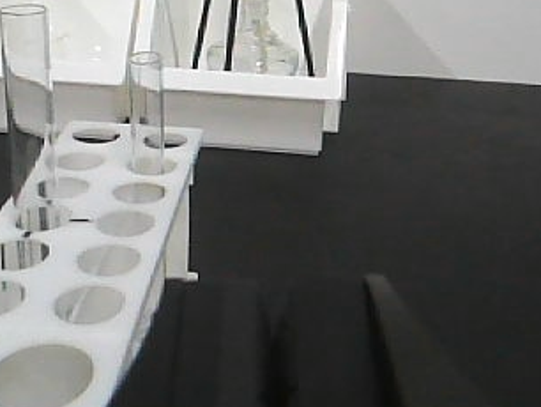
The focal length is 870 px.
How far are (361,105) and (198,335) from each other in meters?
0.679

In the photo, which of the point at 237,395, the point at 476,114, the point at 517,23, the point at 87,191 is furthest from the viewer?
the point at 517,23

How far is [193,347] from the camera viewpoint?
9.8cm

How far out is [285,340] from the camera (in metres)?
0.100

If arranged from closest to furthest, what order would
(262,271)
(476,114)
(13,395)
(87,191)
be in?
(13,395) < (87,191) < (262,271) < (476,114)

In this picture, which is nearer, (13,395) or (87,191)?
(13,395)

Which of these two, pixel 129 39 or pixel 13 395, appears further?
pixel 129 39

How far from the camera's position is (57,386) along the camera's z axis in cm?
27.1

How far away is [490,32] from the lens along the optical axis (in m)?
0.821

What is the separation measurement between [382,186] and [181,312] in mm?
521

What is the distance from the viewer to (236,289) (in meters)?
0.110

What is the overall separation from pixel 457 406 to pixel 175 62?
0.673 meters

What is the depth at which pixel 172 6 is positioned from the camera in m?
0.704

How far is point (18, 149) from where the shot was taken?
33.7 centimetres

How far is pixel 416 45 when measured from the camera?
831 mm

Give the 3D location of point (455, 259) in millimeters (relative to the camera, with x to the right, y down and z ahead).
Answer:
(111, 33, 532)

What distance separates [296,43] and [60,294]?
475mm

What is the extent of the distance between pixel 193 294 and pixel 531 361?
370 millimetres

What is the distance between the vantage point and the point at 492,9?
2.662ft

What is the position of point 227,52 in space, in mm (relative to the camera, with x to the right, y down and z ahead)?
(-34, -117, 673)

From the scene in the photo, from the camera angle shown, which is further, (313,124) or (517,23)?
(517,23)

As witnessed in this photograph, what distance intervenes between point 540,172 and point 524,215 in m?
0.076

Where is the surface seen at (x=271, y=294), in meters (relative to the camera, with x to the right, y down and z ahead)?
(0.000, 0.049, 0.487)
